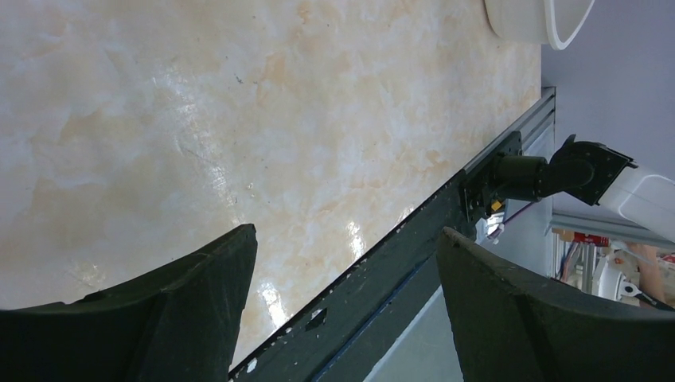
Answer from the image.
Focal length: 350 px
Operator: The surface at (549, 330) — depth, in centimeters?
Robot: 6.7
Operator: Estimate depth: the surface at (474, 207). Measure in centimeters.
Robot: 45.9
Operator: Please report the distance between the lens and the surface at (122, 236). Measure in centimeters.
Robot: 17.7
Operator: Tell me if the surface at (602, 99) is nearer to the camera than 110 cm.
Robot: Yes.
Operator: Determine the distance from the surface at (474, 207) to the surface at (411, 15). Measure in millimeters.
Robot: 257
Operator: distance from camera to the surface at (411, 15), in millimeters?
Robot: 323
